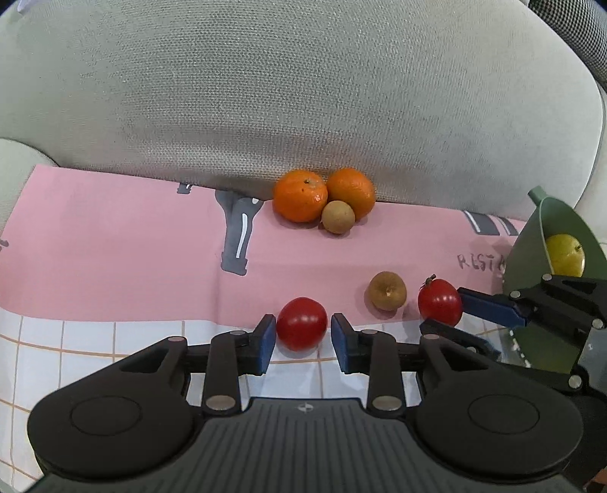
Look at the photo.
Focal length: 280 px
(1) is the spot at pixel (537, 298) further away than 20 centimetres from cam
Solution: No
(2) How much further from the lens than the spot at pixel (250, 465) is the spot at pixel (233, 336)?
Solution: 5.9 centimetres
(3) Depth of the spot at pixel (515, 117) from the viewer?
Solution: 21.2 centimetres
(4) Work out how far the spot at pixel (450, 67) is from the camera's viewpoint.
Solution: 18.1 centimetres
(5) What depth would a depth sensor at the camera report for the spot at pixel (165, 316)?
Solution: 13.9 centimetres
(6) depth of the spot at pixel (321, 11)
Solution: 14.9 centimetres
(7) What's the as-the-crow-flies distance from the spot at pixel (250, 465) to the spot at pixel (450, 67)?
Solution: 27.6 centimetres
